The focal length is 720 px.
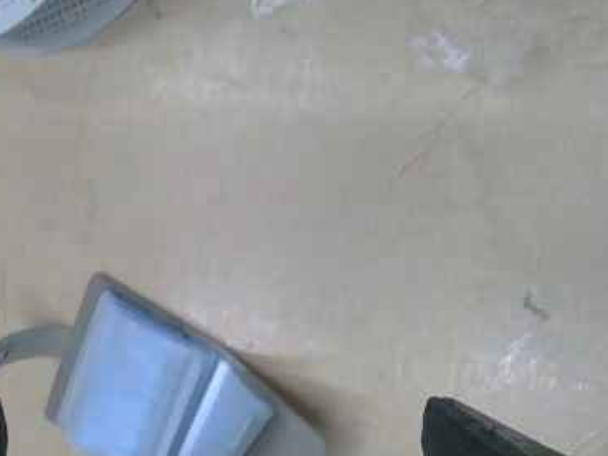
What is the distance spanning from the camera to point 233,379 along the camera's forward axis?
360 mm

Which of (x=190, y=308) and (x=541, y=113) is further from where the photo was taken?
(x=190, y=308)

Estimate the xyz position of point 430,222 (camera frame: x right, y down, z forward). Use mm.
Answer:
(55, -2, 330)

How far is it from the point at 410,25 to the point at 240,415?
0.196 m

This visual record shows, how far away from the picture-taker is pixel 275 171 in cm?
34.5

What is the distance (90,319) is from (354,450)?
0.160 m

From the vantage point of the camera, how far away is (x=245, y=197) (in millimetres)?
352

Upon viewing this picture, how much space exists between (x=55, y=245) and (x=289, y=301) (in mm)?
138

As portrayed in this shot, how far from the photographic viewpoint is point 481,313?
0.331 m

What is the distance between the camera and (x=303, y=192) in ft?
1.127

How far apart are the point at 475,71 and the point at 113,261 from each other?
0.666 ft

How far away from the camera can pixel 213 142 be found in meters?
0.351

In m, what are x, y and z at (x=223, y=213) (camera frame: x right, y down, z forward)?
(-0.041, -0.007, 0.357)

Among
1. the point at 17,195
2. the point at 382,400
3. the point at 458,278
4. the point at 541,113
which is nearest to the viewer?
the point at 541,113

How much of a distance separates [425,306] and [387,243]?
0.034 meters

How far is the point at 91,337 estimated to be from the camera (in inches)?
15.10

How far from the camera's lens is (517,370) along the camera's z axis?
0.332 meters

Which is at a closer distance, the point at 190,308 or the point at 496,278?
the point at 496,278

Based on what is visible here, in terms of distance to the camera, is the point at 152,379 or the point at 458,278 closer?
the point at 458,278

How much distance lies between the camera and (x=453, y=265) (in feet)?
1.085

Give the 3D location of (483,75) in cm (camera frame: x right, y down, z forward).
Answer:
(7.2, -6.2, 31.3)

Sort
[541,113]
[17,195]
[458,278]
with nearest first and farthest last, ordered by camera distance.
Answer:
[541,113] < [458,278] < [17,195]

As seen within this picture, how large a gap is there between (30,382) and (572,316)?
11.84 inches
